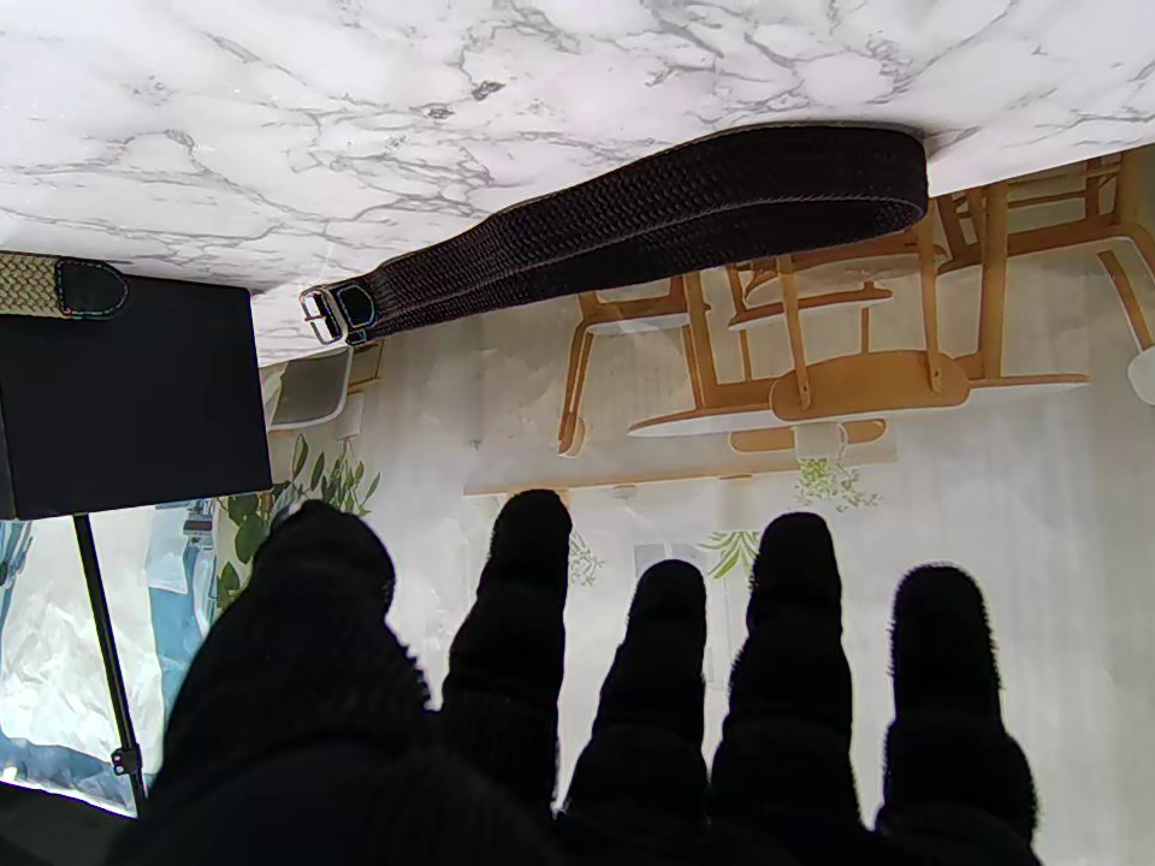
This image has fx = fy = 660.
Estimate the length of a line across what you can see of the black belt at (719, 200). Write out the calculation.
Actual size ≈ 37.1 cm
Opposite edges: (347, 279), (925, 158)
Apparent size = √((925 - 347)² + (279 - 158)²) = 591 px
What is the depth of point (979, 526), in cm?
59.2
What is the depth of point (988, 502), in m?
0.591
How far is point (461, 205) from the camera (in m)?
0.351
